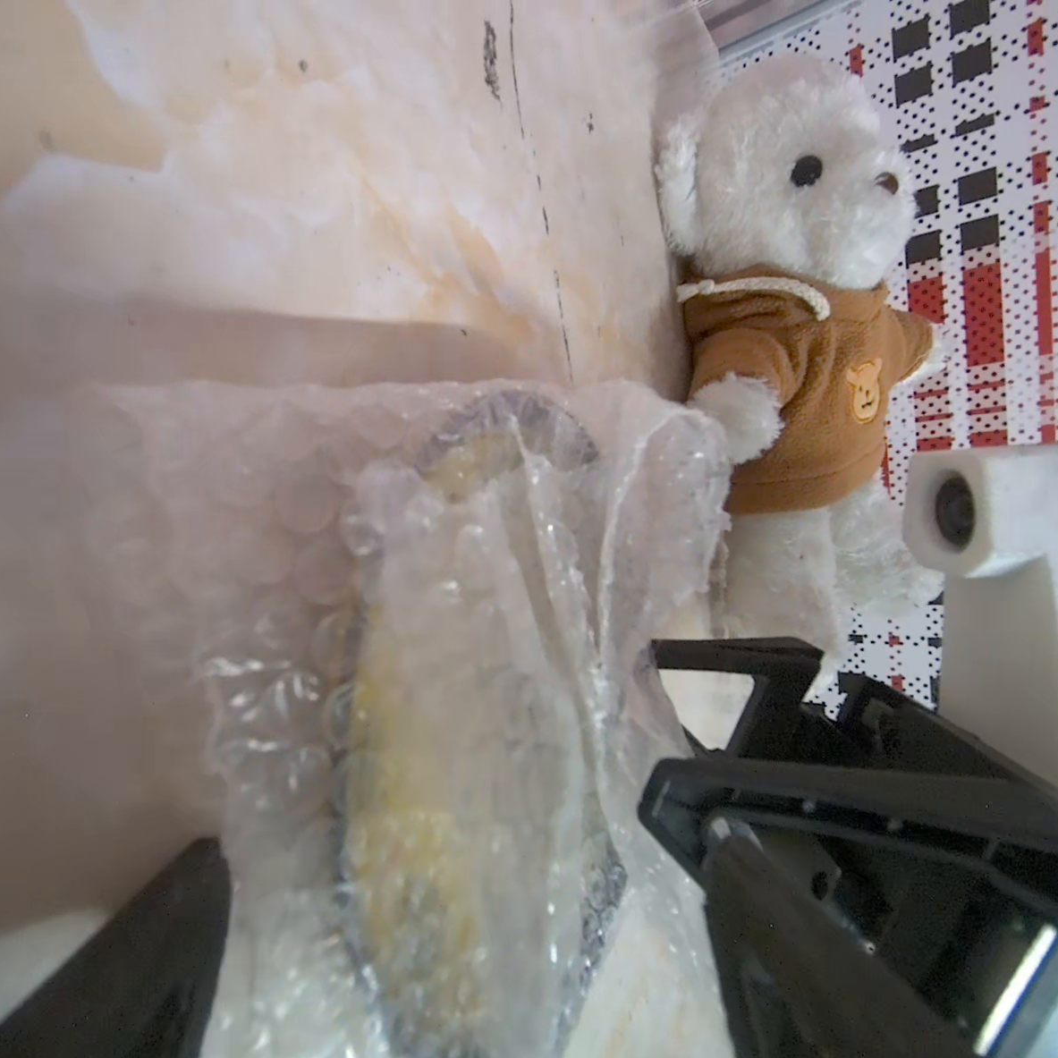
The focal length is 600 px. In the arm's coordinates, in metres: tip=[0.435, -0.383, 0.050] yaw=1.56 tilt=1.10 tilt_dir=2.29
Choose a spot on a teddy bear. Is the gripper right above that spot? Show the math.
Teddy bear: at (787, 207)
Going straight down, the gripper lands at: (339, 839)
Error right in the image ≈ 0.228 m
Error up in the image ≈ 0.232 m
Image right, in the arm's axes = (cos(yaw), sin(yaw)) = (cos(1.56), sin(1.56)) = (0.011, 1.000)
Image up, in the arm's axes = (-sin(yaw), cos(yaw)) = (-1.000, 0.011)
Move = error right * image right + error up * image up = 0.228 * (0.011, 1.000) + 0.232 * (-1.000, 0.011) = (-0.229, 0.231) m
New position = tip + move = (0.435, -0.383) + (-0.229, 0.231) = (0.206, -0.152) m
Length of the move = sqrt((-0.229)^2 + 0.231^2) = 0.325 m
Lined up (within 0.02 m)? 0.325 >= 0.02, so no
